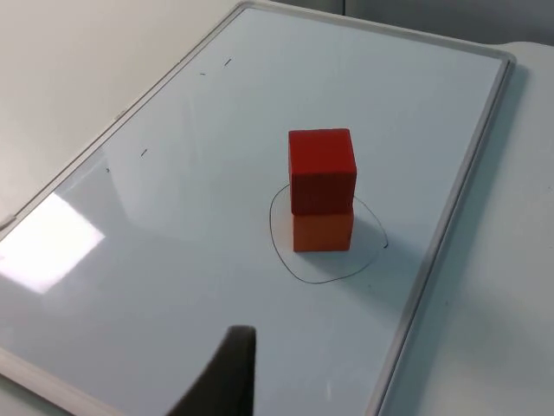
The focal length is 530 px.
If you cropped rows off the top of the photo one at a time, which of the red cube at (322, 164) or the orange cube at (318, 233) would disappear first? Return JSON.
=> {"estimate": "the red cube"}
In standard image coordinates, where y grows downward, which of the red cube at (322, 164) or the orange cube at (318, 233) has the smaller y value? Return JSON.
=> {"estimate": "the red cube"}
